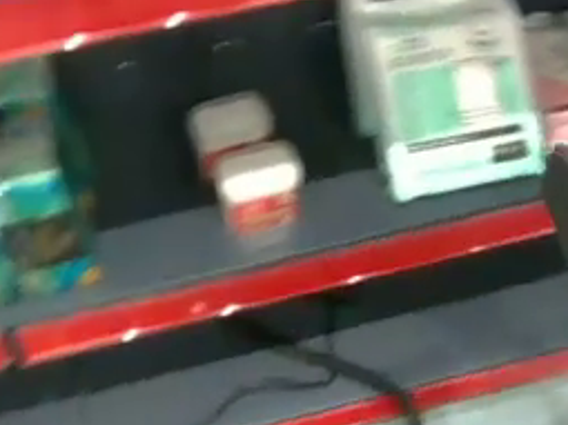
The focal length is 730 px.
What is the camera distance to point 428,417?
46.62 inches

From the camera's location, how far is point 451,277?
1.21 m

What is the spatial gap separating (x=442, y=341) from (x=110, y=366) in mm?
507

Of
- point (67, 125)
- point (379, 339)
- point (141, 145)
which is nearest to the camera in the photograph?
point (67, 125)

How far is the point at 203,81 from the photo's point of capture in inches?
36.83

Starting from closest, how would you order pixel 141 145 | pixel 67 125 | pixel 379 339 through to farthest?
pixel 67 125
pixel 141 145
pixel 379 339

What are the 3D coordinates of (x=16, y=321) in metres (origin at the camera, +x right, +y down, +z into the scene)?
(-0.274, 0.113, 0.737)

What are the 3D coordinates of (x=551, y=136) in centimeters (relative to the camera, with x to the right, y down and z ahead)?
(30.4, -8.6, 86.7)

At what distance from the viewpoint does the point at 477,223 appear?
0.83 m

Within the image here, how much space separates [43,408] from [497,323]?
27.60 inches

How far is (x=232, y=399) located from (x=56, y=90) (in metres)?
0.56

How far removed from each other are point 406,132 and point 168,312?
0.33 m

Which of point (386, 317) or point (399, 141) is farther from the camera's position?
point (386, 317)

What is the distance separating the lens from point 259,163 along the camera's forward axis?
76.6 cm

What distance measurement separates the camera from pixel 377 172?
864 mm

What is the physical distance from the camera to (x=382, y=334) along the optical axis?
1155 mm

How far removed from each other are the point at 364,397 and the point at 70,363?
1.450 feet

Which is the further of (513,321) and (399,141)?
(513,321)

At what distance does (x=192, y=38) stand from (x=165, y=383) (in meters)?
0.51

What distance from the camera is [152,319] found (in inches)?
30.54

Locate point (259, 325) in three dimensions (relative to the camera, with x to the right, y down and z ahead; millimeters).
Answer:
(-37, 176, 1142)

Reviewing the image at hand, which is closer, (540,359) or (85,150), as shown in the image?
(85,150)

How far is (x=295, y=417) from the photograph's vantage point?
3.551 feet
